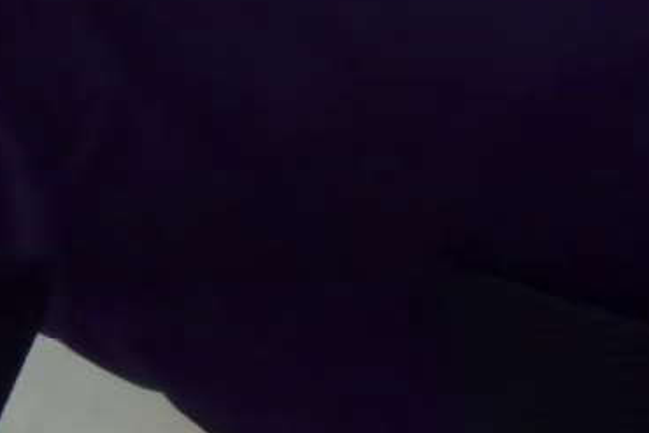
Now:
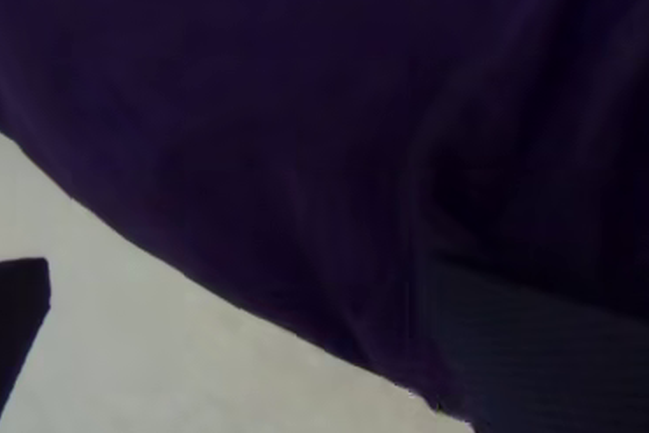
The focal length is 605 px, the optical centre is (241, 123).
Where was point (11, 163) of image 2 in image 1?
out of view
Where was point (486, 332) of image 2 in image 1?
on the gripper
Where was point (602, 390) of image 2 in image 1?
on the gripper
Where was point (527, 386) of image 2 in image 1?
on the gripper
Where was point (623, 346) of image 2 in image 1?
on the gripper
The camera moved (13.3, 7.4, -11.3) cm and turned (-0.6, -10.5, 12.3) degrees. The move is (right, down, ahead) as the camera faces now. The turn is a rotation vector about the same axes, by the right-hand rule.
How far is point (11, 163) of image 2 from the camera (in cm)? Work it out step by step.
In image 1: out of view, so can't triangulate
Depth ~ 26.0 cm
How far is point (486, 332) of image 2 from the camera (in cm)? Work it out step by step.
In image 1: it moves with the camera, so can't triangulate
Depth ~ 8.2 cm
